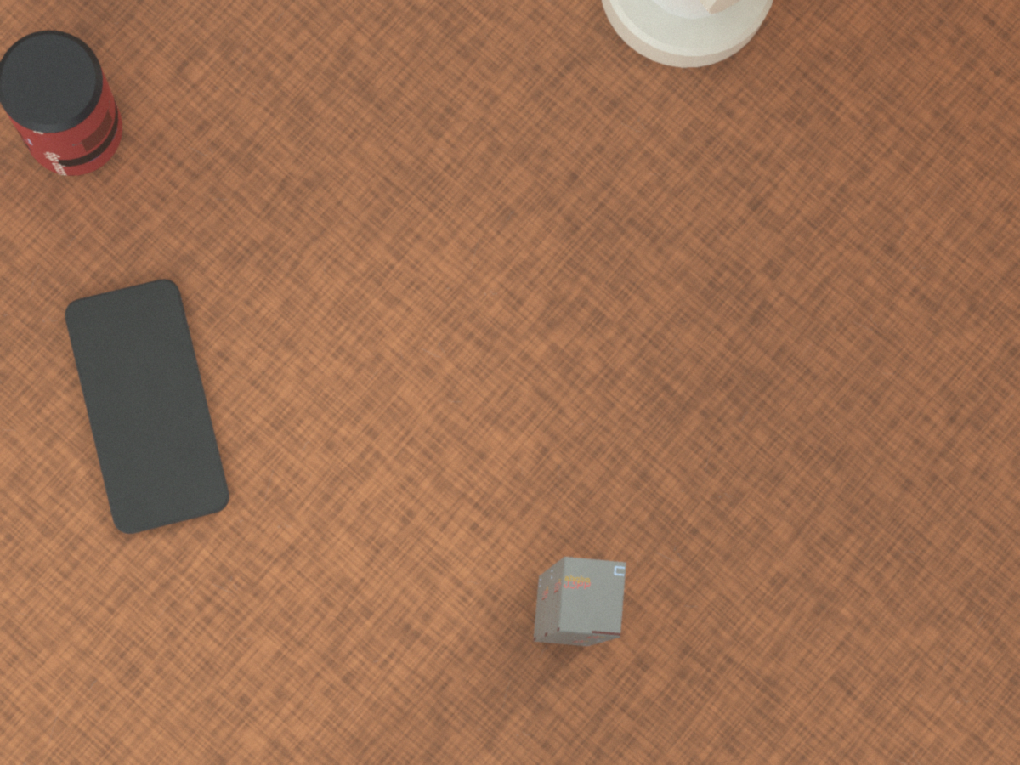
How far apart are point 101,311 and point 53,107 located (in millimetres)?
158

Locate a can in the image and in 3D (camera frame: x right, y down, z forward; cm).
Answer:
(60, 102), at (-27.9, -17.4, 138.6)

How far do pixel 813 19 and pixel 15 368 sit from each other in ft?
1.954

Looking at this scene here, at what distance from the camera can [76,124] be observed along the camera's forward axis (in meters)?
1.388

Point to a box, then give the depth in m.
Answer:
(580, 602), 1.289 m

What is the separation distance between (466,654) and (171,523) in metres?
0.213

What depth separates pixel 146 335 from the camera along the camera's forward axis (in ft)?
4.865

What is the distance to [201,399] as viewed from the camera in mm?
1479

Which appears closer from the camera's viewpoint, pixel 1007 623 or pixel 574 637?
pixel 574 637

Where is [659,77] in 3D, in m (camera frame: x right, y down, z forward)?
(0.103, -0.210, 1.539)

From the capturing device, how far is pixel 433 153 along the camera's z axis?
4.992 ft

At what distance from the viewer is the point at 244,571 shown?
1.473 metres

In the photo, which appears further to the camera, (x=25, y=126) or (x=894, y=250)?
(x=894, y=250)

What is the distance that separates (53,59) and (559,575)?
1.479 feet

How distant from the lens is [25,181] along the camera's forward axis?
1501mm

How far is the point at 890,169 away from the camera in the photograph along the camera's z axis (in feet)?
5.054

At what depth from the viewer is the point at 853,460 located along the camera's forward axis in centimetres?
150.9

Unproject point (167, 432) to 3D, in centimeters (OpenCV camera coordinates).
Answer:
(-22.6, 3.3, 147.4)
